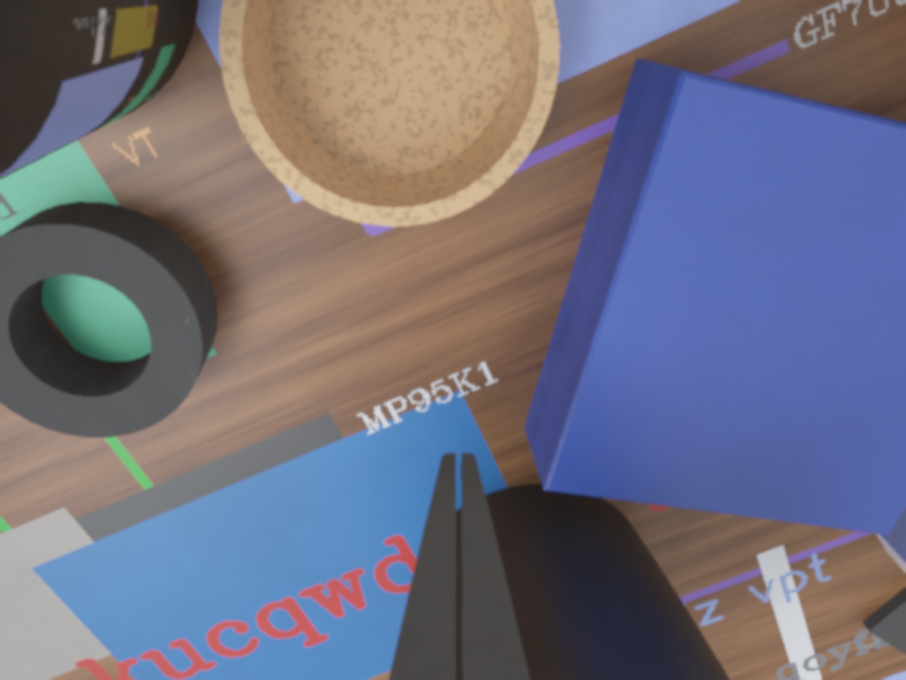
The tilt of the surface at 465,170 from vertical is 7 degrees.
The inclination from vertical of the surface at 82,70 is 0 degrees.
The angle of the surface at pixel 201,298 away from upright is 0 degrees.
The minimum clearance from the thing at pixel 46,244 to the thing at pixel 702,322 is 90 mm.
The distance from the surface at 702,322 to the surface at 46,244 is 150 mm.
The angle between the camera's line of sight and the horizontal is 64 degrees.
